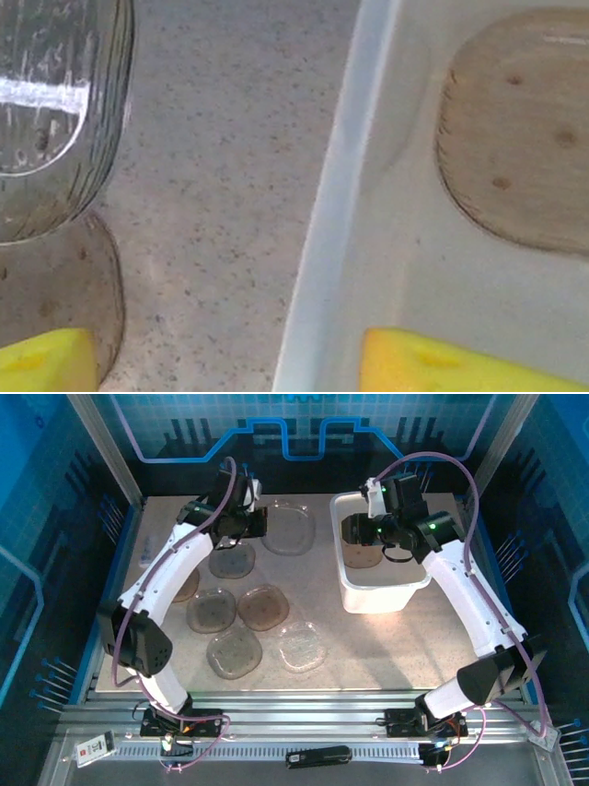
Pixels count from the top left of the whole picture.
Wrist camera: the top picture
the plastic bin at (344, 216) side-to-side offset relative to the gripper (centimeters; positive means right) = +4.2
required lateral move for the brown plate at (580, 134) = right
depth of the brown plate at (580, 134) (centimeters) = 35.6
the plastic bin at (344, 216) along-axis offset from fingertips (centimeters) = 11.4
